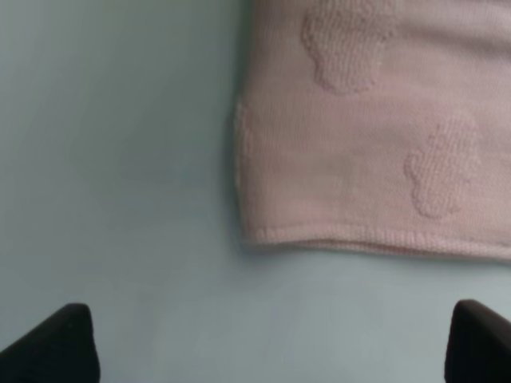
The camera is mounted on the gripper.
(1) Where's the pink cloth at (375, 107) relative to you, gripper frame, all three ways (centimeters)?
Solution: right 4.2 cm / up 3.5 cm / forward 7.1 cm
